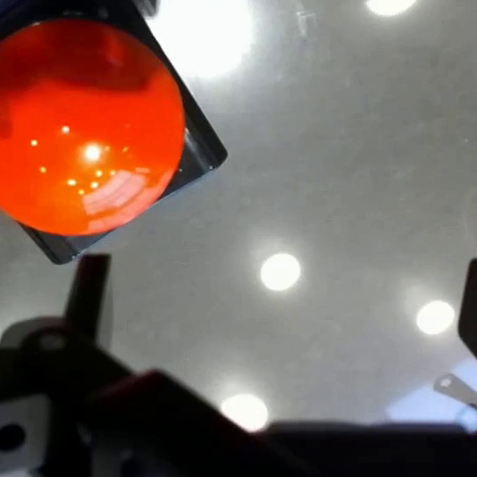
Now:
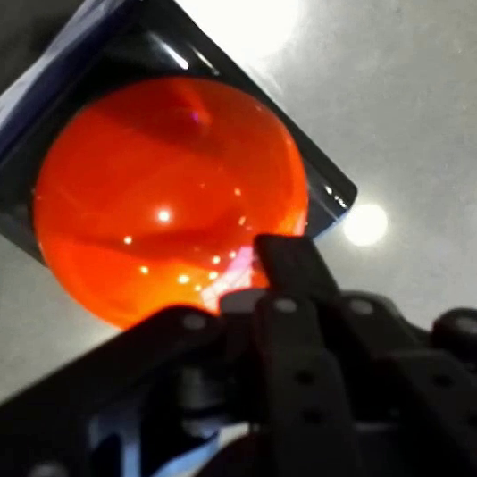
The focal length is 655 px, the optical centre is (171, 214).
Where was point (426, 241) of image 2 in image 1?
[295, 238]
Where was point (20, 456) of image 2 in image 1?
on the gripper
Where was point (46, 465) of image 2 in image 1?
on the gripper
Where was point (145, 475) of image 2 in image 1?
on the gripper
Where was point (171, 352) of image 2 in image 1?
on the gripper
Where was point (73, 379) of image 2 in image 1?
on the gripper
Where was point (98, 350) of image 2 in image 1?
on the gripper
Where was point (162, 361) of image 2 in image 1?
on the gripper
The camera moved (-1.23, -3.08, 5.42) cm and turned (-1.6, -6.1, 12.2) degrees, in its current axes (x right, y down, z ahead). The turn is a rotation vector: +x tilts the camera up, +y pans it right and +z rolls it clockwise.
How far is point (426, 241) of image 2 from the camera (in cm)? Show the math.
Match in image 1: (295, 238)
Lens distortion: small
With the camera's turn undone = (295, 238) rotated by (1.6, 6.1, -12.2) degrees = (369, 185)
Disparity in x = 369 − 426 = -57 px
Pixels from centre = 369 − 171 = 198 px
Depth = (focal length × move right − pixels from centre × move ahead) / disparity = (655 × (-1.23) − 198 × 5.42) / (-57) = (-805.65 − 1073.16) / (-57) = -1878.81 / (-57) = 33.0 cm
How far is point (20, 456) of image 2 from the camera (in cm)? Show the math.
Match in image 1: it moves with the camera, so can't triangulate
Depth ≈ 8.7 cm
